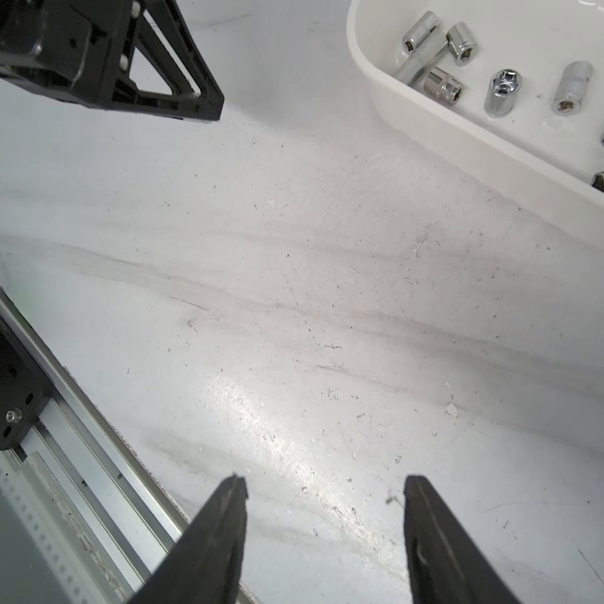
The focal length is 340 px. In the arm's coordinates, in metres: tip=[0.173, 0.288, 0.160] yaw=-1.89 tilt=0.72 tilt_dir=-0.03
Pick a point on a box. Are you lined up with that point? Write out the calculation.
Box: pixel (455, 130)
Where the gripper would land if lowered vertically: (379, 429)
Gap right in the picture ~ 0.054 m
Gap up in the picture ~ 0.161 m
Picture right, in the arm's axes = (cos(yaw), sin(yaw)) = (cos(-1.89), sin(-1.89)) = (-0.314, -0.949)
Picture up, in the arm's axes = (-sin(yaw), cos(yaw)) = (0.949, -0.314)
Move = gap right * picture right + gap up * picture up = 0.054 * (-0.314, -0.949) + 0.161 * (0.949, -0.314) = (0.136, -0.102) m
Target = tip + move = (0.173, 0.288) + (0.136, -0.102) = (0.309, 0.186) m
Length of the move = sqrt(0.136**2 + (-0.102)**2) = 0.170 m
Lined up (within 0.02 m)? 0.170 >= 0.02, so no
